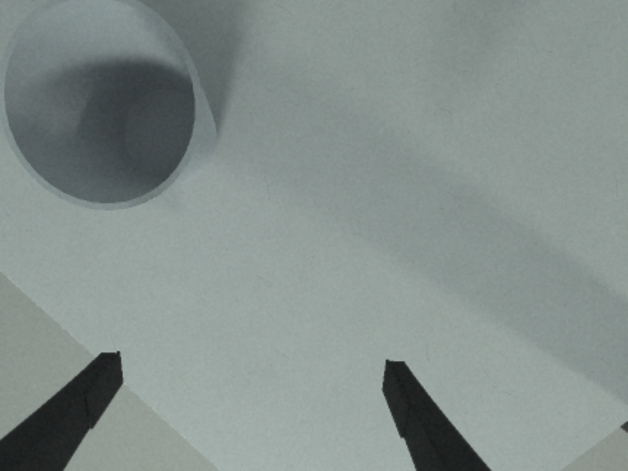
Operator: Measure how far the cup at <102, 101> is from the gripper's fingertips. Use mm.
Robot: ~173 millimetres
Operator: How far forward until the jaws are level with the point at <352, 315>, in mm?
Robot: ~104 millimetres
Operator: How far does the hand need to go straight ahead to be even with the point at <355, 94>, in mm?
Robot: ~122 millimetres
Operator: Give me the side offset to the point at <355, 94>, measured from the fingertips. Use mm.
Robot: right by 57 millimetres
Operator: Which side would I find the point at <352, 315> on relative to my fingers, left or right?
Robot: right
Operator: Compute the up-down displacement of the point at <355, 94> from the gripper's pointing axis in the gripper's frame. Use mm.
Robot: up by 119 millimetres
